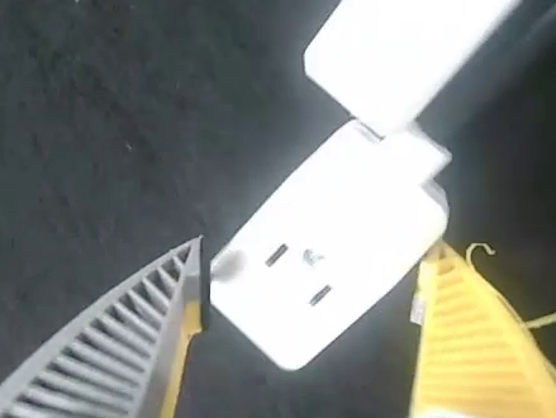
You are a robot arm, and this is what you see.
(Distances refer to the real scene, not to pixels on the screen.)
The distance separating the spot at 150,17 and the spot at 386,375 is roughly 4 in.
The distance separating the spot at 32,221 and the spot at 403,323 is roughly 4 in.
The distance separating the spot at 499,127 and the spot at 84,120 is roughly 4 in.
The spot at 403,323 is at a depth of 5 in.
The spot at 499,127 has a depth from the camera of 5 in.
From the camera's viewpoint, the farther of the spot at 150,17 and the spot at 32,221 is the spot at 32,221.
